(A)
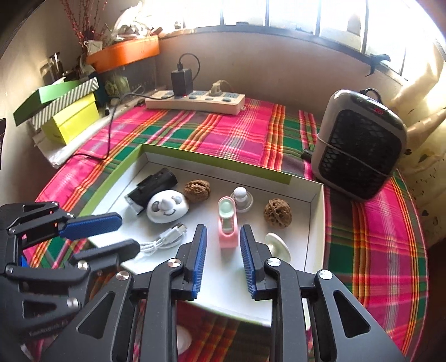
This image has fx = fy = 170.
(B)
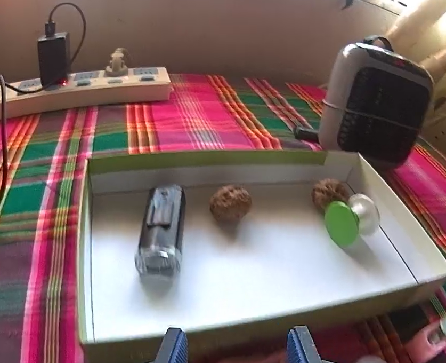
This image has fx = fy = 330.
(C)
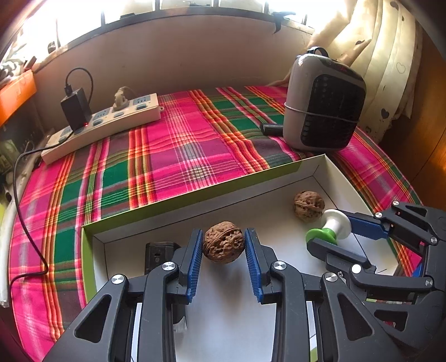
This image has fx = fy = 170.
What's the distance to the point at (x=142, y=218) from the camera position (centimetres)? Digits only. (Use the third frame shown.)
12.3
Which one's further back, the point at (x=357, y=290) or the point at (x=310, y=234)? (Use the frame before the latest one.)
point at (x=310, y=234)
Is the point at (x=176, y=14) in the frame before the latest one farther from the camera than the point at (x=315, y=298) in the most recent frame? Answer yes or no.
yes
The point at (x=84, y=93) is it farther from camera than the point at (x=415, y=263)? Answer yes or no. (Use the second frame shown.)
yes
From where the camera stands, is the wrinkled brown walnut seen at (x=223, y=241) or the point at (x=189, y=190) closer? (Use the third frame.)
wrinkled brown walnut seen at (x=223, y=241)
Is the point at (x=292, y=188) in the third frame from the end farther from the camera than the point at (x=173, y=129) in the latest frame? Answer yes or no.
no
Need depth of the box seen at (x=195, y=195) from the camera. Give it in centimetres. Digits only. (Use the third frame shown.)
12.8
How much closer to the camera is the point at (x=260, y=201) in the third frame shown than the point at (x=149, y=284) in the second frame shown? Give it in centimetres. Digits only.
2.6
